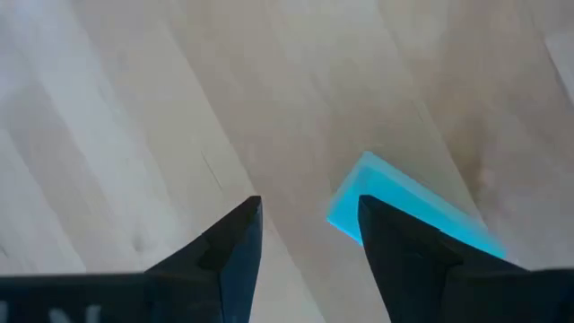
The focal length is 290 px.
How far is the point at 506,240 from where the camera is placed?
0.401 feet

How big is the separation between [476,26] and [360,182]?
75 millimetres

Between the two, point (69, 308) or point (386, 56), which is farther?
point (386, 56)

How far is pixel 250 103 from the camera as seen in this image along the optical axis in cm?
14.2

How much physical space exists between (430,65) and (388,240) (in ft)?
0.254

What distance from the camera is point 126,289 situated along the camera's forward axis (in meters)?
0.033

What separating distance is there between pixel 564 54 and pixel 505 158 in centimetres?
4.2

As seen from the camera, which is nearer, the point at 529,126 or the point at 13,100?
the point at 529,126

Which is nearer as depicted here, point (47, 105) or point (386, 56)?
point (386, 56)

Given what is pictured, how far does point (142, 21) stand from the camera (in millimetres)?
150

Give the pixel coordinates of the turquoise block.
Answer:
(394, 202)

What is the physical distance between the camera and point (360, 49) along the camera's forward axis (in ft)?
0.406

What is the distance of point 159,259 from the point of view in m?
0.178

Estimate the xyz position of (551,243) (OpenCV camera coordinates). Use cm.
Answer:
(10.9, 3.4, 11.8)

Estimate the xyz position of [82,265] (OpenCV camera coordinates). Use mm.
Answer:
(-141, 71, 199)

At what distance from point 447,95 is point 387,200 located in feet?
0.165

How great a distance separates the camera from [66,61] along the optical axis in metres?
0.168

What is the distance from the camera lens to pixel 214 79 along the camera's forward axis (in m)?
0.145
